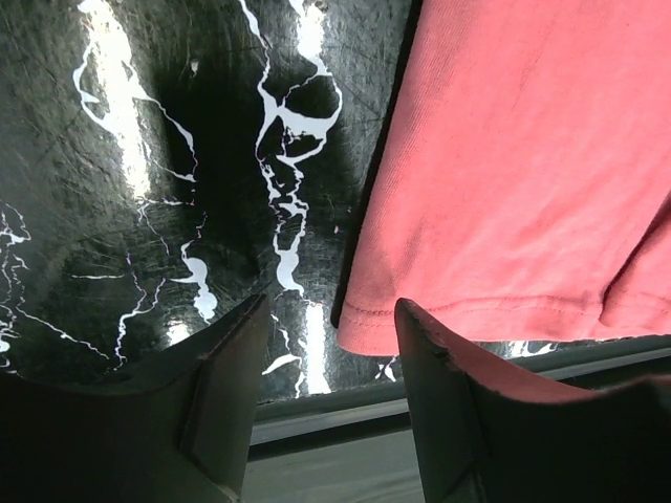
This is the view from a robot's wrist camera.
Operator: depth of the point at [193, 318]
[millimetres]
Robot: Maybe 158mm.
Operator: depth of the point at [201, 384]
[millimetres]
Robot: Maybe 78mm.
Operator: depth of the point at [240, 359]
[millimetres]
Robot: Maybe 106mm.
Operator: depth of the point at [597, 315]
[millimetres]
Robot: Maybe 206mm.
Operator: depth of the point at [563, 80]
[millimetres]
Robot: Maybe 141mm.
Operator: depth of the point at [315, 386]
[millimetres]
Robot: Maybe 195mm.
